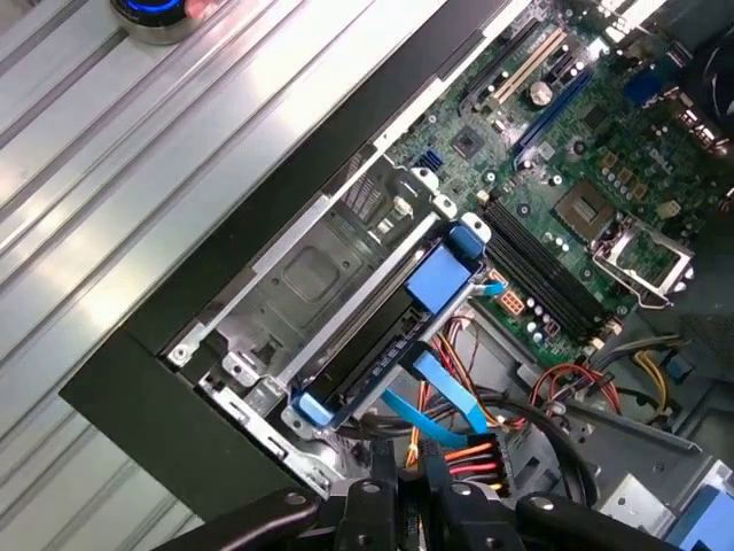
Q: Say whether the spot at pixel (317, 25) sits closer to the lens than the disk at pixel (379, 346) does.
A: nope
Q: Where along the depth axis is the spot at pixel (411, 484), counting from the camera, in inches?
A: The spot at pixel (411, 484) sits about 5 inches away.
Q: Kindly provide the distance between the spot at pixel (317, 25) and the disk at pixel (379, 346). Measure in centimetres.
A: Best guess: 30 centimetres.
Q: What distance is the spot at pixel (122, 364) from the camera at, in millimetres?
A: About 183 millimetres from the camera.
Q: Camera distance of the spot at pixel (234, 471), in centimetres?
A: It's roughly 19 centimetres from the lens.
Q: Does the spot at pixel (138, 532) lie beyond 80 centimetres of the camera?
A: nope
